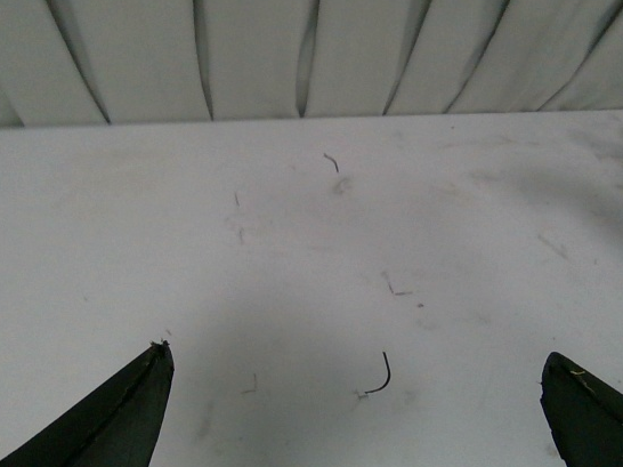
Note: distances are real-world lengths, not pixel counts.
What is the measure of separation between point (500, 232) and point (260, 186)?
0.271 meters

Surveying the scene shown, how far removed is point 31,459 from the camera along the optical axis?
0.210 ft

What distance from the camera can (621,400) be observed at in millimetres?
81

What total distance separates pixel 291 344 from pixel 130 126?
354 mm

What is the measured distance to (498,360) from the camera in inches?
15.70

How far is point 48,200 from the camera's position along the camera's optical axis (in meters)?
0.482

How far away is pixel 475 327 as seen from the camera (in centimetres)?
42.0

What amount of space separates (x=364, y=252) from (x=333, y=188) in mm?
95

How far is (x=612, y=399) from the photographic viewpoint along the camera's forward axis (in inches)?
3.18

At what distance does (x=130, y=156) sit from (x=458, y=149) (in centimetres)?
40.3

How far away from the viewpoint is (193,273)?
1.433ft

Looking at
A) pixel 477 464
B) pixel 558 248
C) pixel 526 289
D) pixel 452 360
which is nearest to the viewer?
pixel 477 464

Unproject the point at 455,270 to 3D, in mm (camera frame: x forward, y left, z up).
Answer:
(462, -147, -37)

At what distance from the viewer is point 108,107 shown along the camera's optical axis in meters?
0.539

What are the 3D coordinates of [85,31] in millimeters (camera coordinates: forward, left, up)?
(450, 222, 198)

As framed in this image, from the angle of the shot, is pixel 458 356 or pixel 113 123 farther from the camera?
pixel 113 123

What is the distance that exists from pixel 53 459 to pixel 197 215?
0.432m

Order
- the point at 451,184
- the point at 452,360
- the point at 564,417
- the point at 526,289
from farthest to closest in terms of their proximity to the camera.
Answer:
the point at 451,184 > the point at 526,289 > the point at 452,360 > the point at 564,417

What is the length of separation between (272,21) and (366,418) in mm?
387

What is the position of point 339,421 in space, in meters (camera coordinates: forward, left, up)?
(0.354, -0.022, -0.149)

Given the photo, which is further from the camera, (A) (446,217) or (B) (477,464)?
(A) (446,217)

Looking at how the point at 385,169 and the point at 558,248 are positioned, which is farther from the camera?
the point at 385,169

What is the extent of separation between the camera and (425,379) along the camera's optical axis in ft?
1.254
